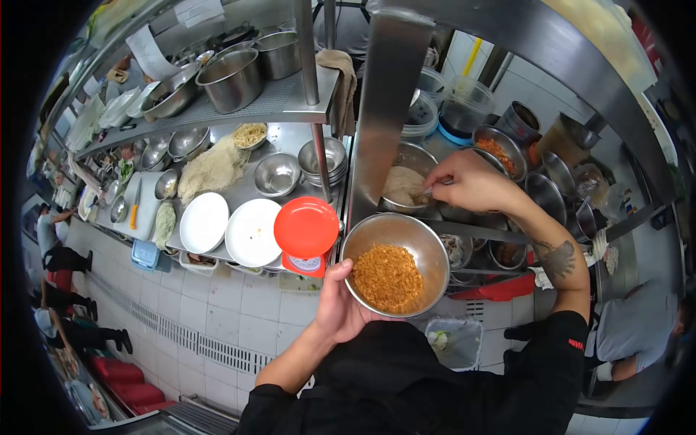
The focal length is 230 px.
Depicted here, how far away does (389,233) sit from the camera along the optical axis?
0.349 metres

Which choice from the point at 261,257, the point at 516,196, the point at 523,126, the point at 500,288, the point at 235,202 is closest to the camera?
the point at 516,196

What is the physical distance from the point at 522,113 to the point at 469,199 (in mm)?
439

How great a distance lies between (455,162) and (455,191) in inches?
1.46

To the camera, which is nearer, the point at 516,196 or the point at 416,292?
the point at 516,196

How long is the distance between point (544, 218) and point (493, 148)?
29.8 centimetres

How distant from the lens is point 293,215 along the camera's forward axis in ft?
1.748

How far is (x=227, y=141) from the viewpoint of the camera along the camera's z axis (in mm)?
725

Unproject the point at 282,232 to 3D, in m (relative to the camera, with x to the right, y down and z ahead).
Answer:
(-0.207, 0.023, 0.530)

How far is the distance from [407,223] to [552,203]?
37.5 centimetres

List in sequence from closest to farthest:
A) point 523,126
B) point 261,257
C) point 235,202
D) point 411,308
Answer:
point 411,308 → point 523,126 → point 261,257 → point 235,202

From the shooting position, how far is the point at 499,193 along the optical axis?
230mm

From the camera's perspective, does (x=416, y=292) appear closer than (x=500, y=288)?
Yes

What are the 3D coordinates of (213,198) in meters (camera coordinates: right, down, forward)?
(-0.544, -0.087, 0.664)

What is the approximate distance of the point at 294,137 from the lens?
869mm

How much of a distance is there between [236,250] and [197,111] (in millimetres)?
434

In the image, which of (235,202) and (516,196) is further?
(235,202)

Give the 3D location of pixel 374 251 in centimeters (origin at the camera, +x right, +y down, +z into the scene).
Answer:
(1.4, 4.3, 34.6)

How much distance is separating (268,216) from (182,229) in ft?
1.159

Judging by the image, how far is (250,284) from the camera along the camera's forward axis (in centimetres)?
137.9

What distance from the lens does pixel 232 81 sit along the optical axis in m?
0.315

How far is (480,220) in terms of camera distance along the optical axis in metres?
0.388

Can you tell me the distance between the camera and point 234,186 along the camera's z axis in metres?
0.767
